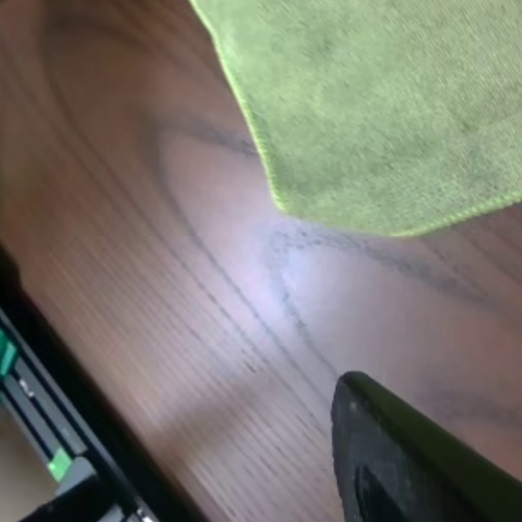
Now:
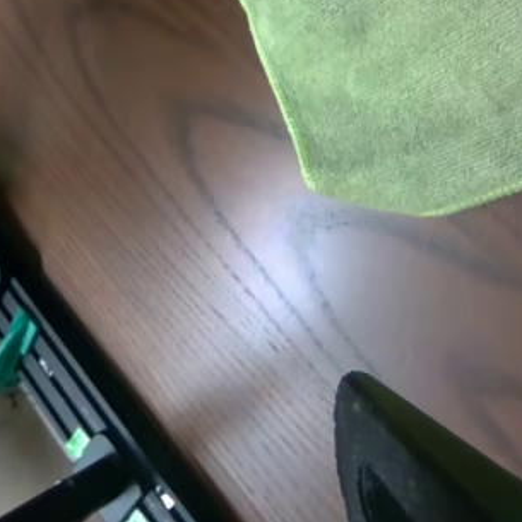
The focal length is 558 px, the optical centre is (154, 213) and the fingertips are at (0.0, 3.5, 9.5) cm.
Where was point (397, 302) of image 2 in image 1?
[371, 322]
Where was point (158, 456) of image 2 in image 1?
[139, 478]
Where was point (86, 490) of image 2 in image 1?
[67, 514]
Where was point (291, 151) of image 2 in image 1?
[261, 172]
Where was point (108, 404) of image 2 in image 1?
[88, 425]
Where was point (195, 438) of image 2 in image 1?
[177, 460]
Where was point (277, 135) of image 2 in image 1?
[247, 154]
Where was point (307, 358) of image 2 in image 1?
[283, 379]
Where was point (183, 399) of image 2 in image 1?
[163, 420]
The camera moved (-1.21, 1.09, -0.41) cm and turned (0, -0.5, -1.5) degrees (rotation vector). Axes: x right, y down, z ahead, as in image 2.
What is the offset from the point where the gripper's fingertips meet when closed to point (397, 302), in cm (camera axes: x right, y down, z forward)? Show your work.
Same point in image 1: (371, 322)
Lens distortion: small
With the camera's turn undone = (371, 322) rotated by (0, 0.5, 1.5) degrees = (374, 328)
Parallax in y = 328 - 302 = 26 px
Pixels from centre = 328 - 213 = 115 px
Depth = (focal length × move down - pixels from centre × move ahead) / parallax = (558 × 1.09 - 115 × (-0.41)) / 26 = (608.22 - (-47.15)) / 26 = 655.37 / 26 = 25.2 cm
Right of the camera = (x - centre x) × depth / focal length = (397 - 154) × 25.2 / 558 = 11.0 cm
Down from the camera = (y - centre y) × depth / focal length = (302 - 213) × 25.2 / 558 = 4.0 cm
From the fingertips = (right, down, depth) - fingertips = (11.0, 4.0, 25.2) - (0.0, 3.5, 9.5) = (11.0, 0.5, 15.7) cm
If I closed now, would that point be between the fingertips? no
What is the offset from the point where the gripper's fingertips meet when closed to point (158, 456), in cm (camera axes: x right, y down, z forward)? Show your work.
Same point in image 1: (139, 478)
Lens distortion: small
With the camera's turn undone = (139, 478) rotated by (0, 0.5, 1.5) degrees = (137, 478)
Parallax in y = 478 - 456 = 22 px
Pixels from centre = 478 - 213 = 265 px
Depth = (focal length × move down - pixels from centre × move ahead) / parallax = (558 × 1.09 - 265 × (-0.41)) / 22 = (608.22 - (-108.65)) / 22 = 716.87 / 22 = 32.6 cm
Right of the camera = (x - centre x) × depth / focal length = (158 - 154) × 32.6 / 558 = 0.2 cm
Down from the camera = (y - centre y) × depth / focal length = (456 - 213) × 32.6 / 558 = 14.2 cm
From the fingertips = (right, down, depth) - fingertips = (0.2, 14.2, 32.6) - (0.0, 3.5, 9.5) = (0.2, 10.7, 23.1) cm
If I closed now, would that point be between the fingertips? no
